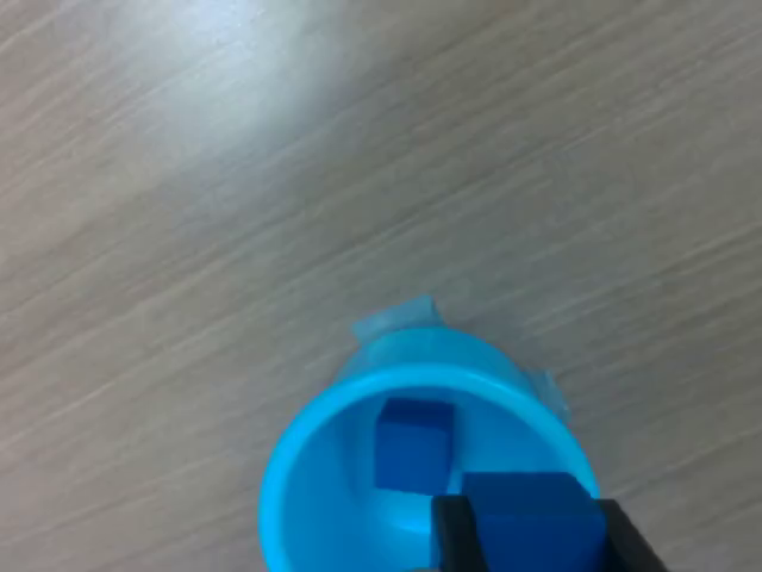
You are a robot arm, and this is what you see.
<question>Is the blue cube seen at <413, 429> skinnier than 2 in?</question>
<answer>Yes</answer>
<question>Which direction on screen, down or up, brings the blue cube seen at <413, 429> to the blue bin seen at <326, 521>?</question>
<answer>Down</answer>
